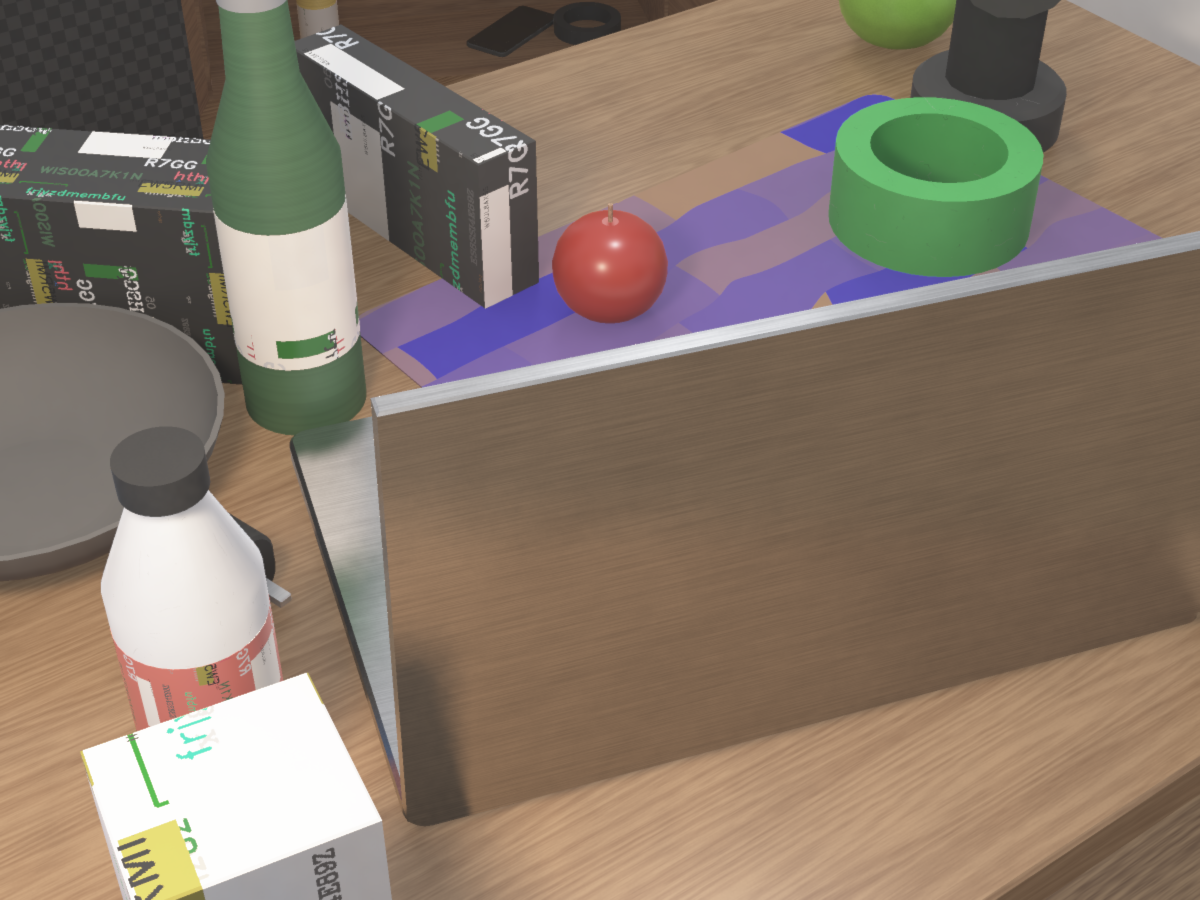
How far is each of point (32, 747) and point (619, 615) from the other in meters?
0.257

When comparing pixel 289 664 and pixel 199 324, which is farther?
pixel 199 324

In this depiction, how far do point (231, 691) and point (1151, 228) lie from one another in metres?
0.625

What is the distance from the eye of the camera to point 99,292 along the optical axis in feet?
2.763

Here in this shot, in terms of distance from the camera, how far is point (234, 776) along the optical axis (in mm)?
511

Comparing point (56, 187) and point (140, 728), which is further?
point (56, 187)

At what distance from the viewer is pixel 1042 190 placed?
3.322 feet

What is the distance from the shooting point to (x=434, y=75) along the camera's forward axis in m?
2.634

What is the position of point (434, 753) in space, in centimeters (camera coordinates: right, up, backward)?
(-6.0, -11.0, -62.2)

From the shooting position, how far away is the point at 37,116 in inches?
74.80

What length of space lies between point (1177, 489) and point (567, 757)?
0.836 feet

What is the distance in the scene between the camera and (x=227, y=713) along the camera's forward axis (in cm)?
53.0

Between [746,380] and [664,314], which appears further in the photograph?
[664,314]

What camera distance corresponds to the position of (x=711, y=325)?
0.908 m

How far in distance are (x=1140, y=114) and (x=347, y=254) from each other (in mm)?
552

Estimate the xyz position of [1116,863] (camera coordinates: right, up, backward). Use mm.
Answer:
(457, -366, -1525)

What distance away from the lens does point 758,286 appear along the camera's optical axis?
3.070 feet
